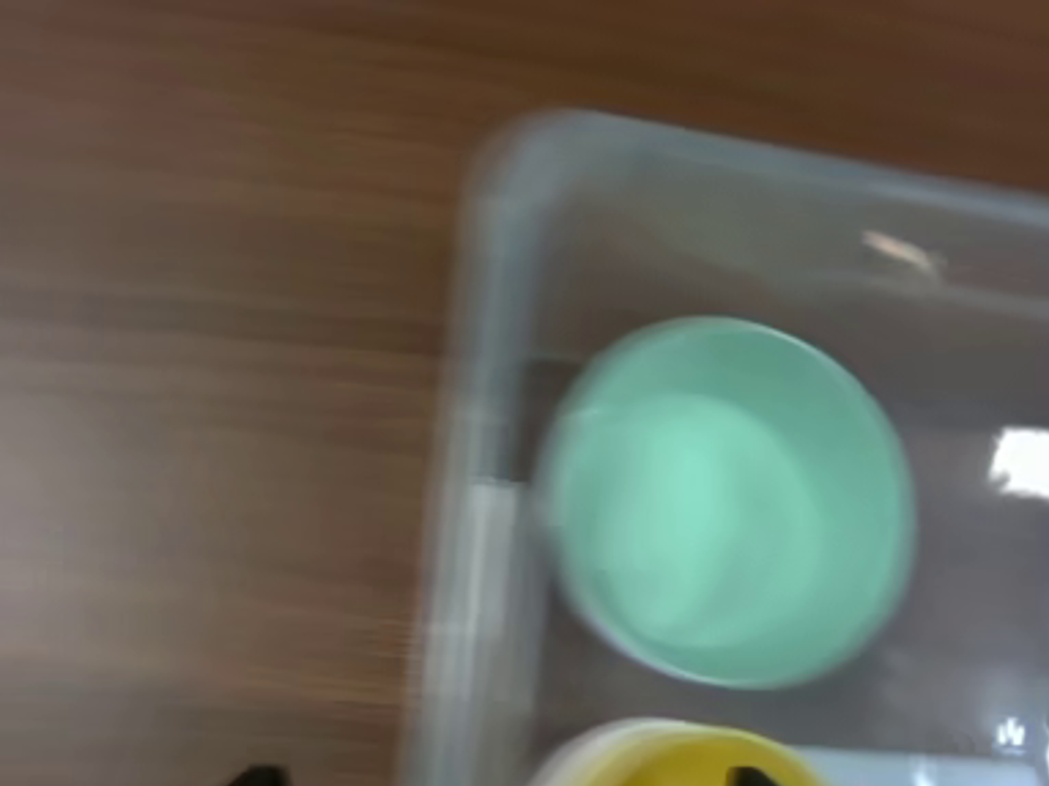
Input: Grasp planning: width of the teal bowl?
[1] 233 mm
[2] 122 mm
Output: [2]
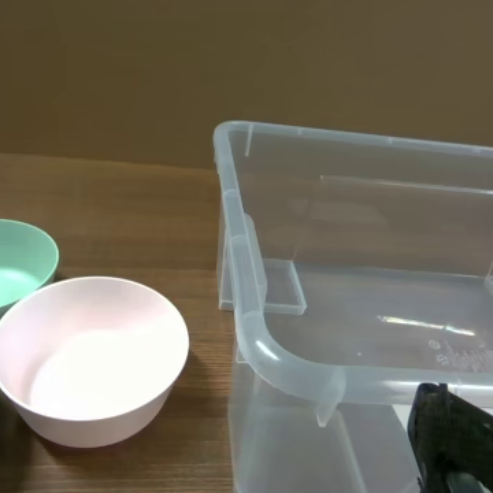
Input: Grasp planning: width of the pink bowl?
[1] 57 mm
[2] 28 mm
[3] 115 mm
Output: [3]
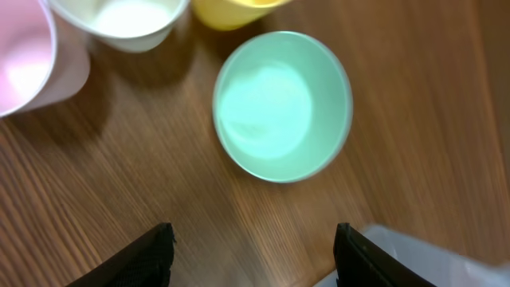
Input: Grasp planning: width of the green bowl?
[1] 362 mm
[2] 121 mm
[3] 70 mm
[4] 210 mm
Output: [2]
